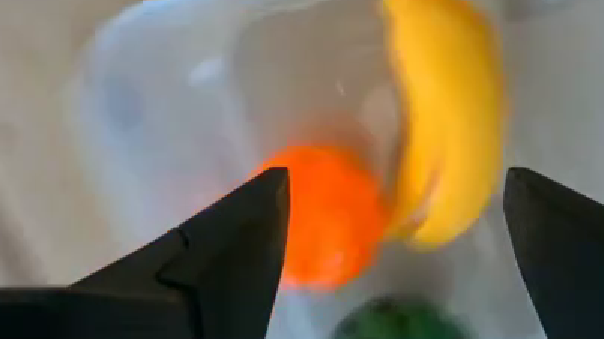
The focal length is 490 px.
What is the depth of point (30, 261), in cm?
20.4
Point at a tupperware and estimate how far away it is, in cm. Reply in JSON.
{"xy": [149, 59], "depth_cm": 18.2}
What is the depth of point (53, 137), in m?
0.189
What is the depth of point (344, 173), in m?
0.162
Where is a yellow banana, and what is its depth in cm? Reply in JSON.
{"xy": [446, 104], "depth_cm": 14.7}
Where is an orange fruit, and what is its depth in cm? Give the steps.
Location: (322, 213)
Opposite edges: (312, 141), (343, 282)
Size in pixels = sqrt((343 - 312)^2 + (282 - 141)^2) = 144 px
Physical size ≈ 4.8 cm
Distance = focal length * physical size / size in pixels = 490 * 4.8 / 144 = 16.3 cm
